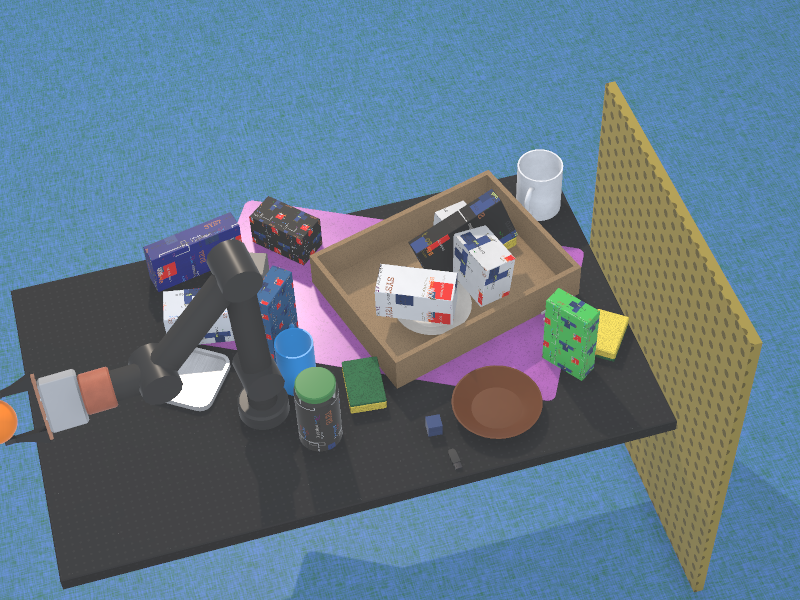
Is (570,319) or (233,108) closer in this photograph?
(570,319)

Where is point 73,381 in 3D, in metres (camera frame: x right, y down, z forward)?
(-0.516, 0.129, 2.482)

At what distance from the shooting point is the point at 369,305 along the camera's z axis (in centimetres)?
291.3

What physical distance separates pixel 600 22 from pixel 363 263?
169.6 cm

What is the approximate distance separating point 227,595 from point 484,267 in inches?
37.99

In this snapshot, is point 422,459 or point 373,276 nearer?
point 422,459

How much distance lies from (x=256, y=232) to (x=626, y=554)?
104.4 cm

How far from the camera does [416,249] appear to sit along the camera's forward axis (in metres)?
2.836

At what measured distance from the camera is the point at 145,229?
3928 mm

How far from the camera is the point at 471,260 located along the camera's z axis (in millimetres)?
2814

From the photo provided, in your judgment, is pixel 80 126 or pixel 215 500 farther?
pixel 80 126

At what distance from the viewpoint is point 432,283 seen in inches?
109.59

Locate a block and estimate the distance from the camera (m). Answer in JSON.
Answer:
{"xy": [434, 425], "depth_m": 2.708}

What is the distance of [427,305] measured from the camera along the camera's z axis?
2786 millimetres

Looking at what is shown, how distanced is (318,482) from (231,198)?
1466 mm

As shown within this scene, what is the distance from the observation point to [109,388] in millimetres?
2484

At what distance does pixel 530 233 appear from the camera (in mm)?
2966

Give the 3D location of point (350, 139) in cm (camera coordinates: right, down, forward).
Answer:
(-13.0, -42.1, 411.5)
